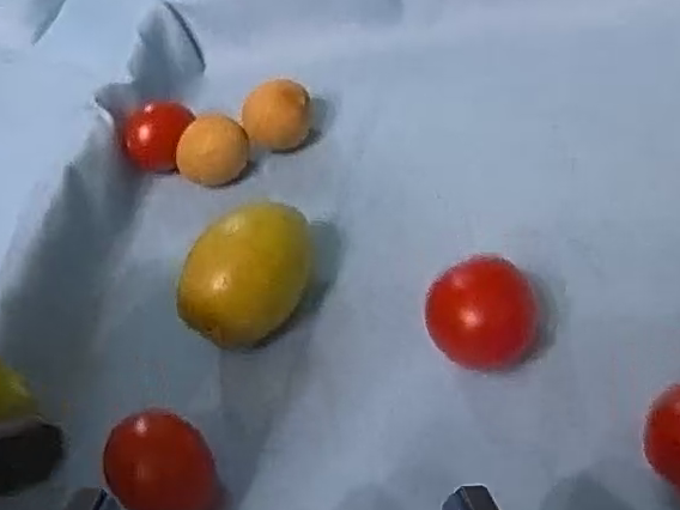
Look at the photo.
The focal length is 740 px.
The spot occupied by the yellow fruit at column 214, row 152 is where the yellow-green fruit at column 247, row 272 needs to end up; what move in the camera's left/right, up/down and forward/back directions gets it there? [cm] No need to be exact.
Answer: 1 to the left, 5 up, 5 forward
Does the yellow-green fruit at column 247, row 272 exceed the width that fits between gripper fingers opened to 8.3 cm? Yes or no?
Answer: No.
